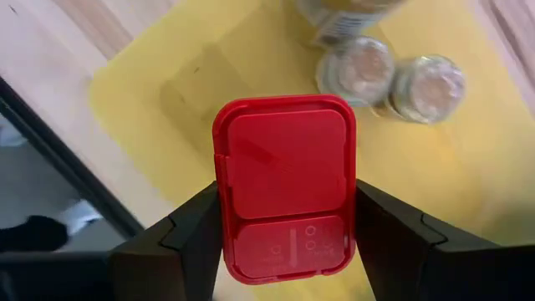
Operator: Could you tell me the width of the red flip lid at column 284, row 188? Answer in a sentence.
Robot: A grasp on the red flip lid at column 284, row 188 requires a jaw opening of about 1.8 inches.
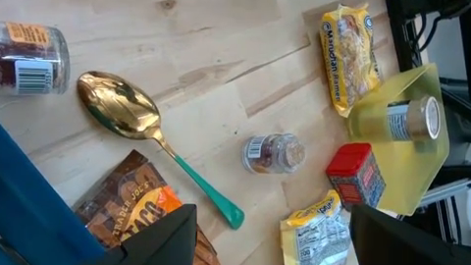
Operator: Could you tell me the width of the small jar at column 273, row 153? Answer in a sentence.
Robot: A grasp on the small jar at column 273, row 153 requires a jaw opening of about 1.5 inches.
